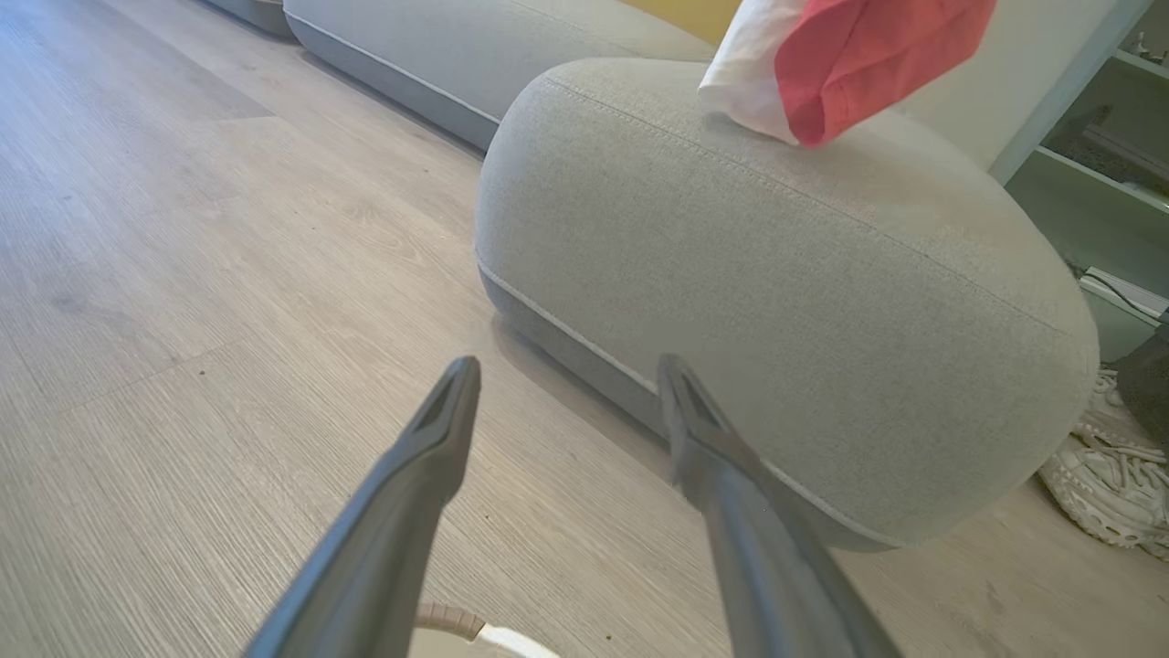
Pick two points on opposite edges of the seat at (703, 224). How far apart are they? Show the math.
Physical span ≈ 56.8 cm
Opposite edges: (513, 102), (1054, 448)
Span in the image = sqrt((1054 - 513)^2 + (448 - 102)^2) = 642 px
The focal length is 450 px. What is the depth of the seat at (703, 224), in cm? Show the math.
Depth = focal length * physical span / span in the image = 450 * 56.8 / 642 = 39.8 cm
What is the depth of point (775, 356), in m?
0.378
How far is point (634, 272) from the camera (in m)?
0.429
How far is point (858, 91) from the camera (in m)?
0.346
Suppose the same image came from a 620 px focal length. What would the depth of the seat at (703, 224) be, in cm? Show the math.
Depth = focal length * physical span / span in the image = 620 * 56.8 / 642 = 54.9 cm
